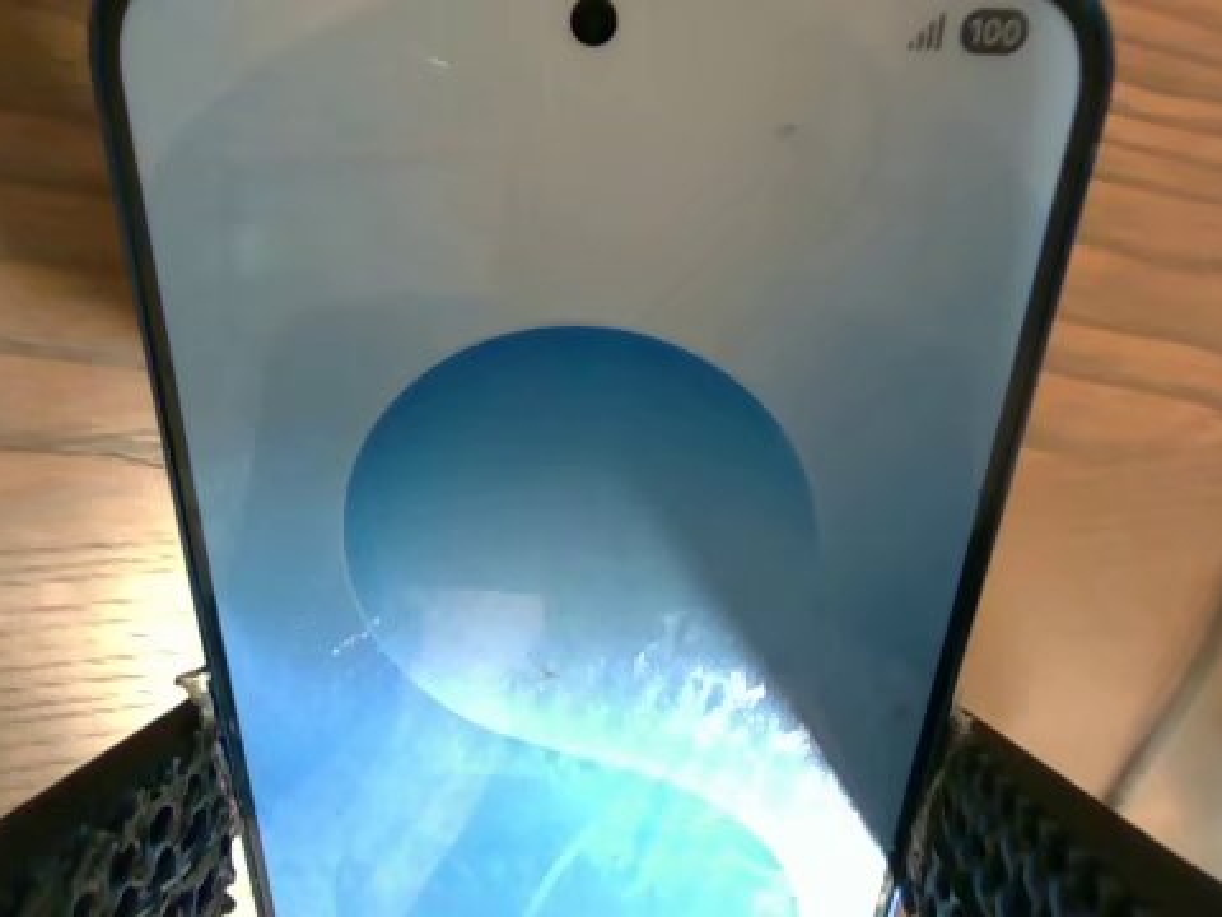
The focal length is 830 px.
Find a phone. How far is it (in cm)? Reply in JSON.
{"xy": [599, 263], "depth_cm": 6.5}
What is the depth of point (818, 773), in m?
0.086
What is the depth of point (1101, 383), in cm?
21.6
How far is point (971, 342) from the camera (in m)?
0.067
